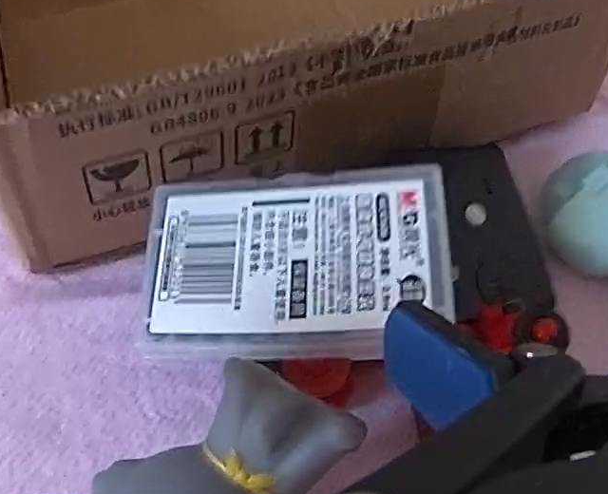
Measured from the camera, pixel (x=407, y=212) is 196 mm away.
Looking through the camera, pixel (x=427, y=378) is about 127 mm away.
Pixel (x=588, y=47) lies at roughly 254 mm from the camera.
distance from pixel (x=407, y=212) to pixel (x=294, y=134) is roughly 48 mm
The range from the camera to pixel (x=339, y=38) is 200 mm.
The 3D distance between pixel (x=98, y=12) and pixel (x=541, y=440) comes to 268 mm.
